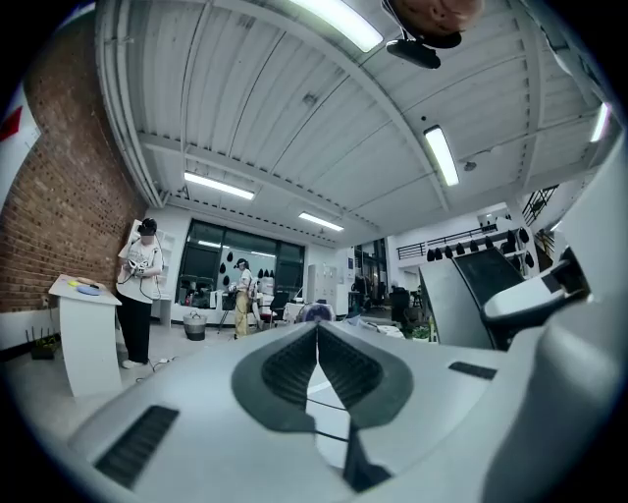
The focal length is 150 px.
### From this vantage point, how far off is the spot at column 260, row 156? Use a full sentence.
Looking through the camera, the spot at column 260, row 156 is about 162.8 centimetres away.

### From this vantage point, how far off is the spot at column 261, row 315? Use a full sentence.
Looking through the camera, the spot at column 261, row 315 is about 268.2 centimetres away.

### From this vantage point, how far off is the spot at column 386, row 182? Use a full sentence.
Looking through the camera, the spot at column 386, row 182 is about 195.6 centimetres away.

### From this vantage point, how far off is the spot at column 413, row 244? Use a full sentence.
Looking through the camera, the spot at column 413, row 244 is about 399.7 centimetres away.

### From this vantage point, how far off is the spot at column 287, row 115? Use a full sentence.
Looking through the camera, the spot at column 287, row 115 is about 114.0 centimetres away.

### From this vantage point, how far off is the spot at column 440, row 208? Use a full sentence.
Looking through the camera, the spot at column 440, row 208 is about 227.7 centimetres away.

